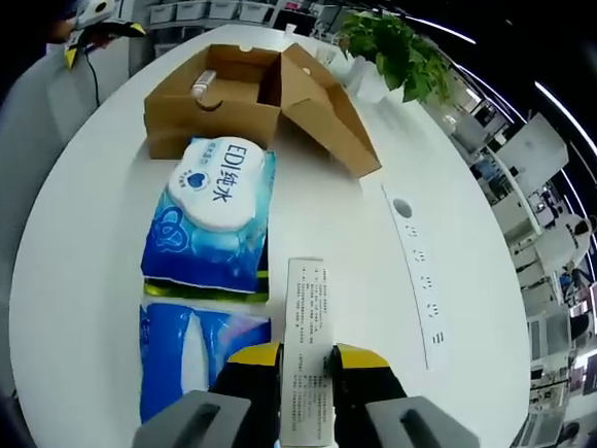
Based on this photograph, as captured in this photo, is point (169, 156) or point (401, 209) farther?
point (401, 209)

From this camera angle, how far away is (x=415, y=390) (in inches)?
6.88

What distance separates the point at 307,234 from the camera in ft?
0.80

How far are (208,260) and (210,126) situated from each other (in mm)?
152

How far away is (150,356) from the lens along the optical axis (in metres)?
0.10

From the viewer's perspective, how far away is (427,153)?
1.730 ft

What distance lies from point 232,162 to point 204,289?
0.373 feet

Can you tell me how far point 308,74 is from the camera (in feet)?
1.32

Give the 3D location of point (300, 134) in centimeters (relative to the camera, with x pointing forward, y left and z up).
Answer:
(34.3, -0.1, 15.1)

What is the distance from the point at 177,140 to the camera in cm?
21.4

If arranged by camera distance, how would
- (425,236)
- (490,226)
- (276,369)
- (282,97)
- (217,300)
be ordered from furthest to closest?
(490,226) > (425,236) > (282,97) > (217,300) > (276,369)

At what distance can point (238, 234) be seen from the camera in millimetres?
149

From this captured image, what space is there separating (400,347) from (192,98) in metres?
0.35

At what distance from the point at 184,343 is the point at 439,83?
714 mm

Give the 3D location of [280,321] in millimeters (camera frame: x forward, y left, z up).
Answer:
(183, 17, -88)

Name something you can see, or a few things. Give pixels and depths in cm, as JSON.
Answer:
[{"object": "shoe box", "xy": [226, 105], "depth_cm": 19.0}, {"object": "slim white printed box", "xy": [305, 326], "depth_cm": 11.0}, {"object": "grey socket strip", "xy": [417, 275], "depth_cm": 26.7}]

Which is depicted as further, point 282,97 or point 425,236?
point 425,236

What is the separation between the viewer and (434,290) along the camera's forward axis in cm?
26.5
